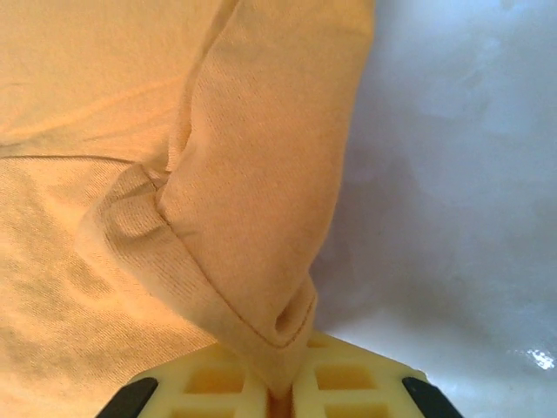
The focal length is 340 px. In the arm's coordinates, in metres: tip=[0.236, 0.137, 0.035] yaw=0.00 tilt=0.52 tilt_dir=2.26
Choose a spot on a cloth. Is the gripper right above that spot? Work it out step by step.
Cloth: at (224, 196)
Where the gripper would land: (307, 310)
Error right in the picture: about -0.009 m
Error up in the picture: about 0.040 m
Picture right, in the arm's axes = (cos(yaw), sin(yaw)) = (cos(0.00), sin(0.00)) = (1.000, 0.000)
Picture up, in the arm's axes = (-sin(yaw), cos(yaw)) = (0.000, 1.000)
Move = error right * picture right + error up * picture up = -0.009 * (1.000, 0.000) + 0.040 * (0.000, 1.000) = (-0.009, 0.040) m
Goal = tip + move = (0.236, 0.137) + (-0.009, 0.040) = (0.227, 0.177) m
Distance to move = sqrt((-0.009)^2 + 0.040^2) = 0.041 m
Lined up (within 0.02 m)? 0.041 >= 0.02, so no
